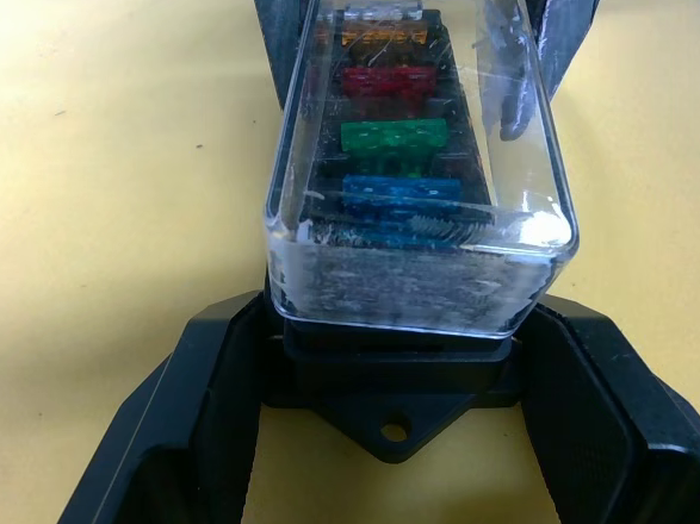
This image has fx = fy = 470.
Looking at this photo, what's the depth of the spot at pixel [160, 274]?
11.4 centimeters
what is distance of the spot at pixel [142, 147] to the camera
14.4 centimeters
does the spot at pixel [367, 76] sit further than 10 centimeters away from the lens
no
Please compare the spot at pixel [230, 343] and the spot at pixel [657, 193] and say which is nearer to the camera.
the spot at pixel [230, 343]
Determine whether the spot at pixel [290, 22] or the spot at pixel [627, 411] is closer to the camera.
the spot at pixel [627, 411]
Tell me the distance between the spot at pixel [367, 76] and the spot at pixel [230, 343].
5.3 centimeters
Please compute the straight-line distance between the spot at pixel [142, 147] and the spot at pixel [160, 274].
5.3 centimeters
